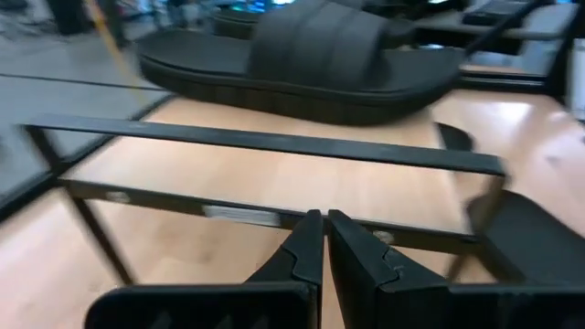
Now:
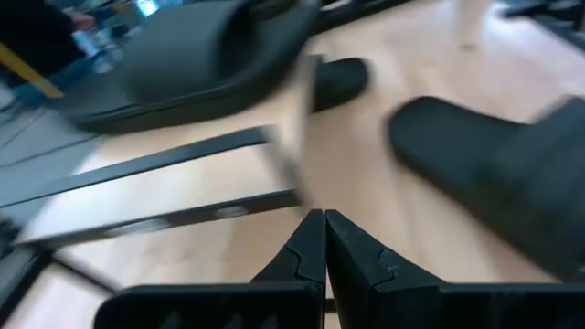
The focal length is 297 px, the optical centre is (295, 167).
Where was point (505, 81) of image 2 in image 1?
out of view
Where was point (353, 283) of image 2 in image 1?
on the gripper
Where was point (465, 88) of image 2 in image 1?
[549, 198]
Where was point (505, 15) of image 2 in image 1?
out of view
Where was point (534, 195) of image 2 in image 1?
out of view
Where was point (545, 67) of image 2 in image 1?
out of view
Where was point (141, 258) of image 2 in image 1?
[152, 239]
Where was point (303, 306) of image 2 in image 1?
on the gripper
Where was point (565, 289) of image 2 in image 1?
on the gripper
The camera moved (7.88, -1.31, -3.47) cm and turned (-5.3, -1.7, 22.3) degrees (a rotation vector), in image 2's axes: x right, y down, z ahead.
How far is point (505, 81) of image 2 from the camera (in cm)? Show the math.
In image 1: out of view, so can't triangulate
Estimated depth ~ 33.9 cm
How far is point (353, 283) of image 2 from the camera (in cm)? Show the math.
In image 1: it moves with the camera, so can't triangulate
Estimated depth ~ 7.1 cm
